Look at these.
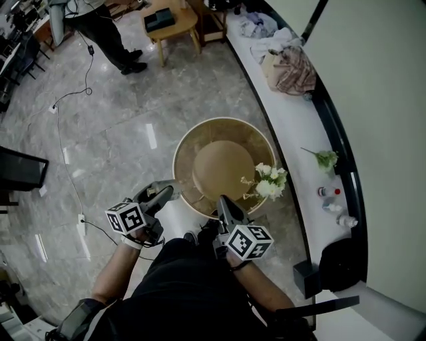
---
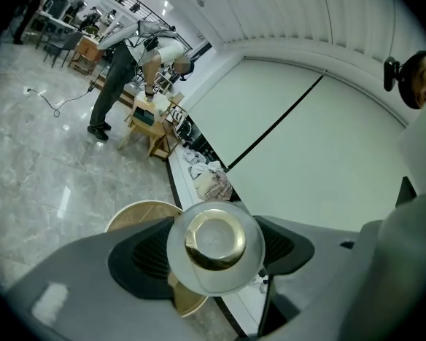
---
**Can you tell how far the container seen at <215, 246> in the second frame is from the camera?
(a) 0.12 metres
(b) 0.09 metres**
(b)

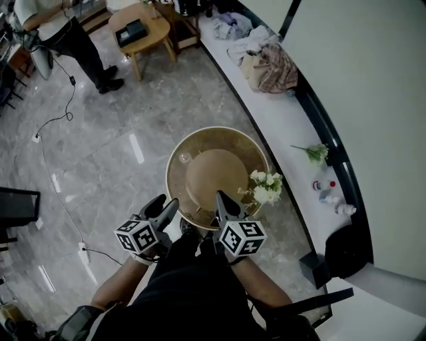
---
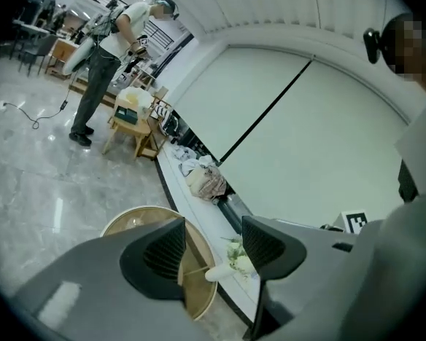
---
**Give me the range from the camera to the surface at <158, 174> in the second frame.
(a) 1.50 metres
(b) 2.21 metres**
(a)

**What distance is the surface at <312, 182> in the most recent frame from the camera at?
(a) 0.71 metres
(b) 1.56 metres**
(a)

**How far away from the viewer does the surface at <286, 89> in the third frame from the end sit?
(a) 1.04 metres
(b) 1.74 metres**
(a)

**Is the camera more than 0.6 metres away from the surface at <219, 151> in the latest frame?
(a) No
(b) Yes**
(b)

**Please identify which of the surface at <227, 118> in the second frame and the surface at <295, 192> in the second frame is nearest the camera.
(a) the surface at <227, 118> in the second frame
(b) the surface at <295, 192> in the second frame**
(b)

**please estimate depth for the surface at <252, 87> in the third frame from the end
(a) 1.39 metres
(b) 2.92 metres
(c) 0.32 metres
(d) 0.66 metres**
(a)

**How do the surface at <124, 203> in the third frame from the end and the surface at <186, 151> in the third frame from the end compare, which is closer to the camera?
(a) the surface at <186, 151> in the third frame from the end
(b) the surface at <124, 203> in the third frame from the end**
(b)

